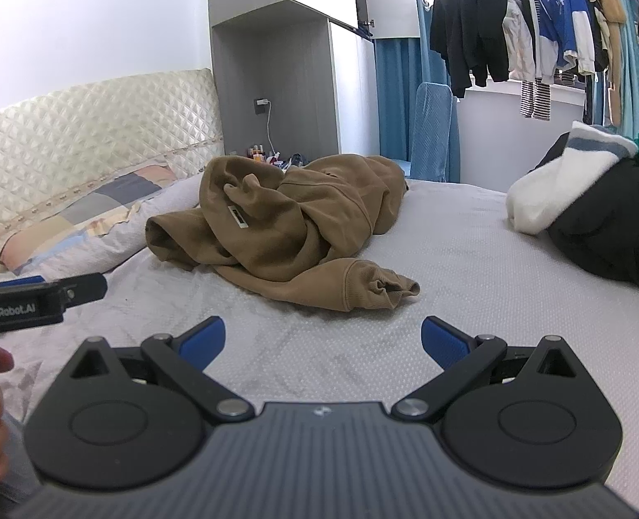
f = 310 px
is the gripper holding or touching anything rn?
No, the jaws are open with nothing between them.
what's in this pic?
A wrist or hand-held gripper camera view of a bed with a crumpled brown garment on a white cover, more clothes piled at the right, and clothes hanging in the background.
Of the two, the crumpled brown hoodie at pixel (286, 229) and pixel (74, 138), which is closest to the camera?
The crumpled brown hoodie at pixel (286, 229), by the look of it.
